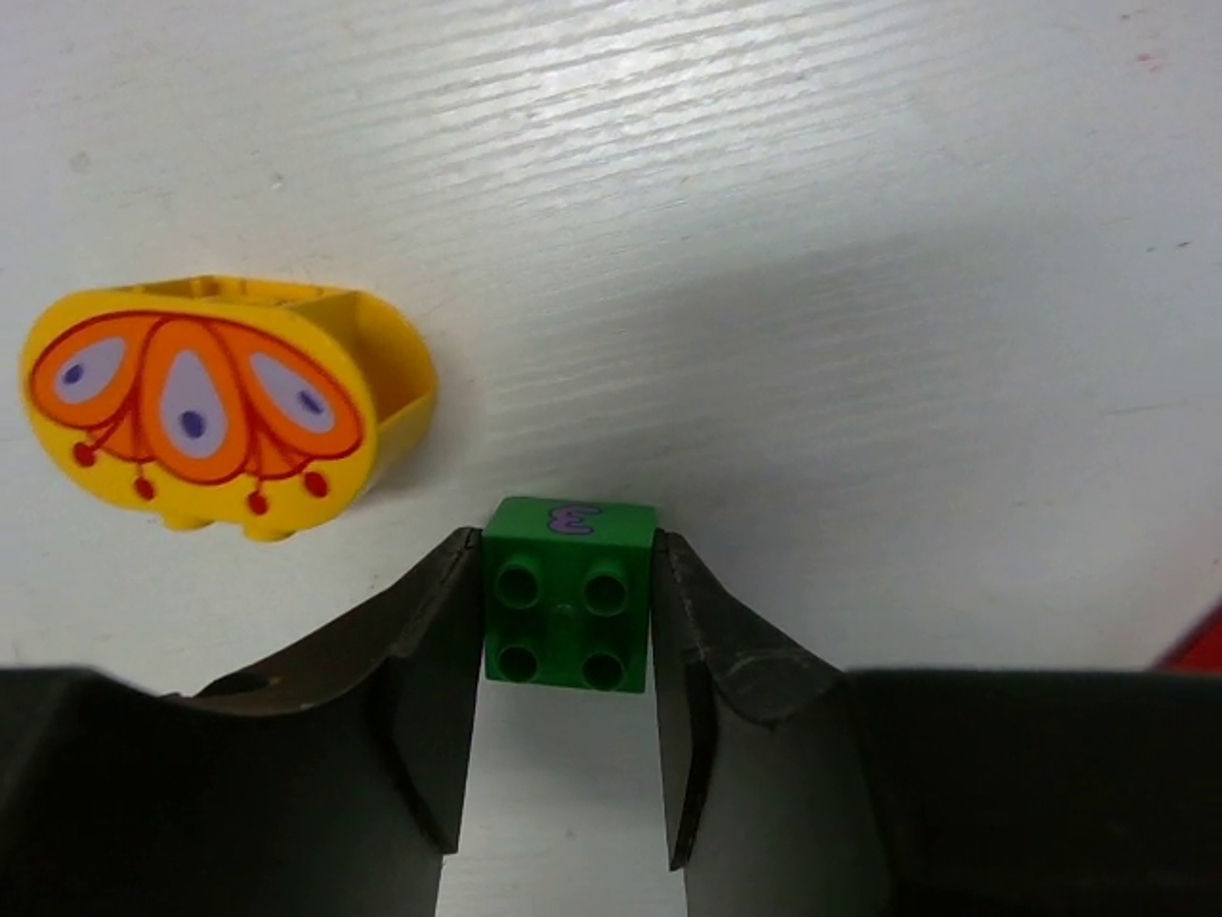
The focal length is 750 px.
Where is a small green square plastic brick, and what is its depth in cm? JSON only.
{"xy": [566, 562], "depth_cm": 13.6}
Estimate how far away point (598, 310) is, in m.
0.14
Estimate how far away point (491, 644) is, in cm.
14.1
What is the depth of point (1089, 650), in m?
0.15
